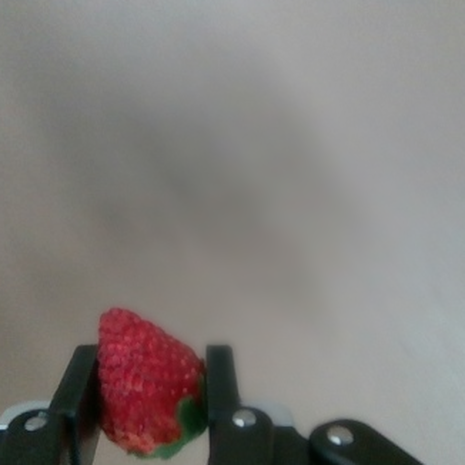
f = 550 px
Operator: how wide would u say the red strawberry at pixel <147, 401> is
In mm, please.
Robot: About 28 mm
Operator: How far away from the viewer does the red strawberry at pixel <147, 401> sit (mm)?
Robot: About 132 mm
